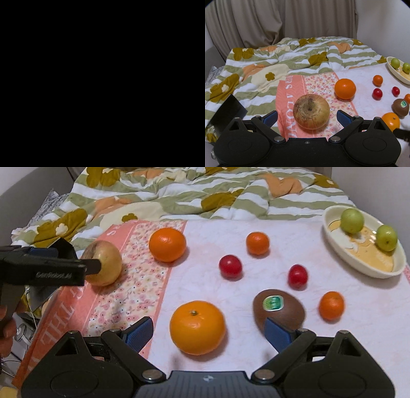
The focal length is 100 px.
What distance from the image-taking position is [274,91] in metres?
0.555

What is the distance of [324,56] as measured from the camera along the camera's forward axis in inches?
28.02

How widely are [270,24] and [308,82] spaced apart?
1.070 meters

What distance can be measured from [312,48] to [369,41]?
0.834 meters

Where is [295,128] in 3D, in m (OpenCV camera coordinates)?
(-0.027, 0.085, 0.200)

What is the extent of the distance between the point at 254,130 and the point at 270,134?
0.120ft

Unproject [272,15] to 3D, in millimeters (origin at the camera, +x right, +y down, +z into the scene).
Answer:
(-418, -882, 829)

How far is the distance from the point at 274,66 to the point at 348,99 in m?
0.574

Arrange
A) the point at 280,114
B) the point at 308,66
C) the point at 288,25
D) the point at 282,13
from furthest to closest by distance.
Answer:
the point at 288,25 → the point at 282,13 → the point at 308,66 → the point at 280,114

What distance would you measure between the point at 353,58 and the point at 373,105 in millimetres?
660

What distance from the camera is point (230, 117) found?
43.5 centimetres

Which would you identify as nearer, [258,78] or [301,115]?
[301,115]

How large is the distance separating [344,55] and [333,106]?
2.315 feet

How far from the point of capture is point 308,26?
3.741ft

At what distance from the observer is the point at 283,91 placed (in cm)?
27.1

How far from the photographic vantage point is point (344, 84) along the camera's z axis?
0.224 metres

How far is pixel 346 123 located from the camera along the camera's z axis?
107 millimetres

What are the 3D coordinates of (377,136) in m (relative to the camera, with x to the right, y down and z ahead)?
(0.055, 0.036, 0.053)

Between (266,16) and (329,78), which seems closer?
(329,78)

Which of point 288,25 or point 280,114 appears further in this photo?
point 288,25

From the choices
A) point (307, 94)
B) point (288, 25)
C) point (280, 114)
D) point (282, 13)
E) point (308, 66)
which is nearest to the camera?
point (307, 94)

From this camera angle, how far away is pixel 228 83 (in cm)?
58.5

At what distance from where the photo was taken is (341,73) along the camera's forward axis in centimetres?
31.7
